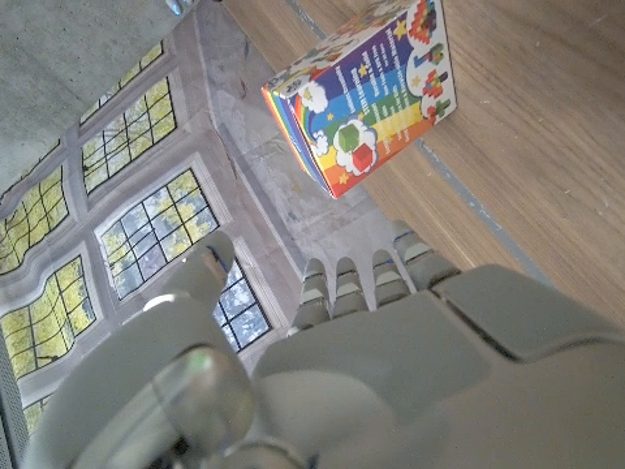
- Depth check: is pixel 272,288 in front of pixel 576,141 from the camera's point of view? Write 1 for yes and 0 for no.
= 0
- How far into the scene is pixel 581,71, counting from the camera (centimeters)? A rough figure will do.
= 16
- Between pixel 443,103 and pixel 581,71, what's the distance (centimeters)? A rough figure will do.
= 9
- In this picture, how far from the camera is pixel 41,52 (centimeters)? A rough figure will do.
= 77
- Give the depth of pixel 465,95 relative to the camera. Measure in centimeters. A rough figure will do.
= 24
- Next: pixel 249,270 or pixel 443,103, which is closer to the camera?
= pixel 443,103
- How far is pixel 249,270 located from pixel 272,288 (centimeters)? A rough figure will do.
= 6
